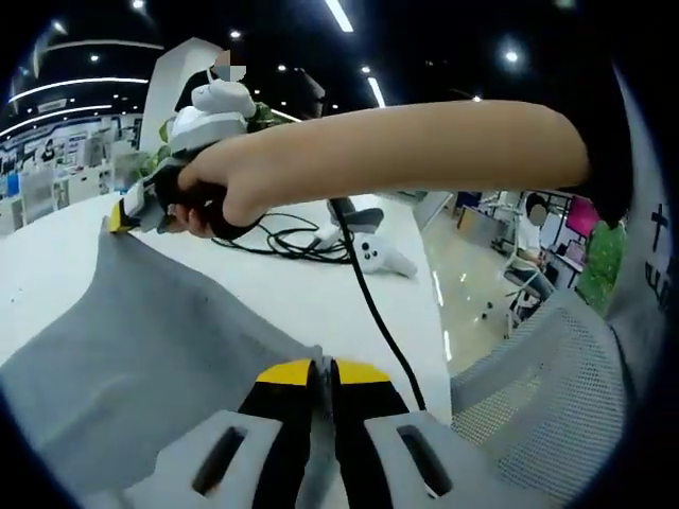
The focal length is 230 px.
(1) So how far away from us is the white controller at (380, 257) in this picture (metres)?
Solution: 0.409 m
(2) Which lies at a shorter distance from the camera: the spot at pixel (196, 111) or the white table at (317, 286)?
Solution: the spot at pixel (196, 111)
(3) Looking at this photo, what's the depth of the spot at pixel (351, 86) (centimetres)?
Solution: 348.7 cm
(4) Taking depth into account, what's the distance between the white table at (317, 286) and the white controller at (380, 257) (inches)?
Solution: 5.4 in
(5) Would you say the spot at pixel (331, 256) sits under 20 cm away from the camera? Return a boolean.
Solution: false
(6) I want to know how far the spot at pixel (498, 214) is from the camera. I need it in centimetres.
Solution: 446.6 cm
